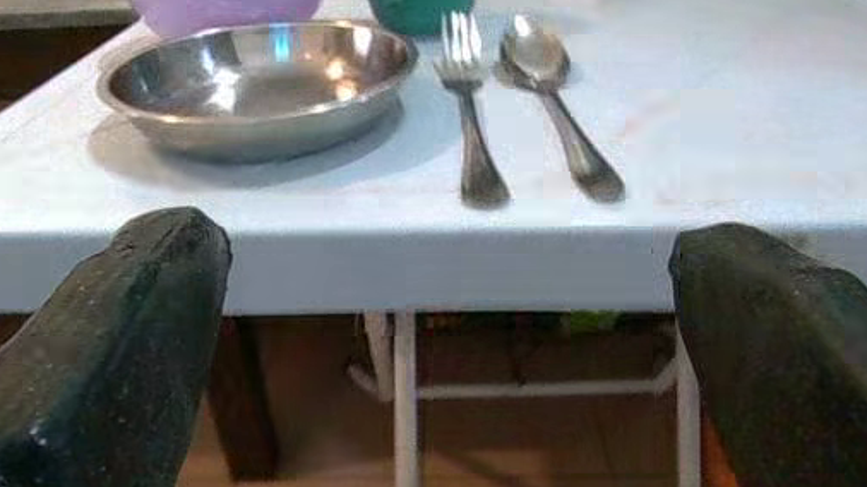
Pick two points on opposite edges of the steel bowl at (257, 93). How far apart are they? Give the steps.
Actual span ≈ 13.2 cm
Opposite edges: (115, 108), (403, 78)
Span in pixels = √((403 - 115)² + (108 - 78)²) = 290 px
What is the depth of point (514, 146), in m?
0.330
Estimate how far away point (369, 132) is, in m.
0.349
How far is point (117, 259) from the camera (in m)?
0.080
